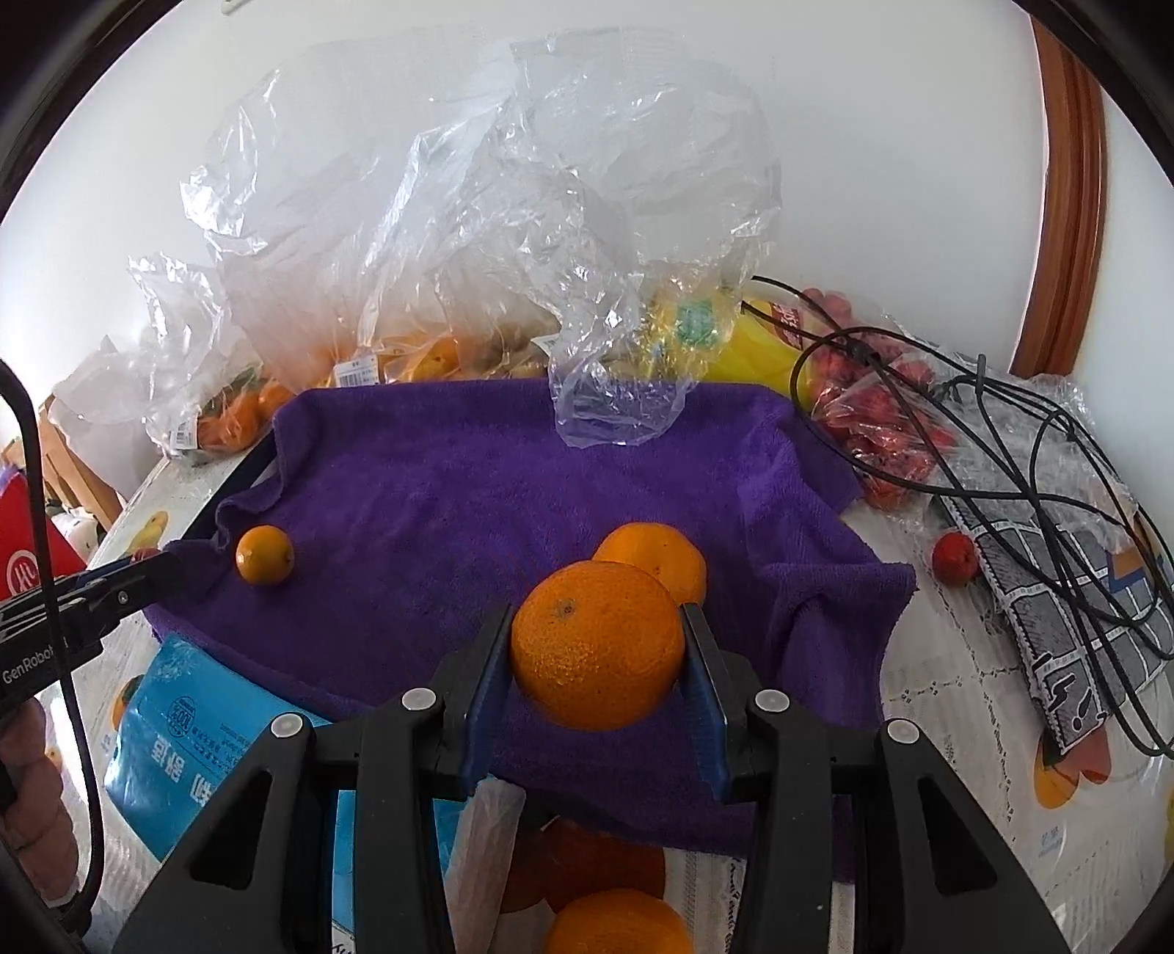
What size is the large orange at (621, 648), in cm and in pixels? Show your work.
Real size ≈ 3.8 cm
Endpoints: (511, 638), (683, 654)
Size in the image = √((683 − 511)² + (654 − 638)²) = 173 px
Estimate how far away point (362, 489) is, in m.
0.249
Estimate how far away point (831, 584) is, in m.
0.136
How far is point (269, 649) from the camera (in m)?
0.169
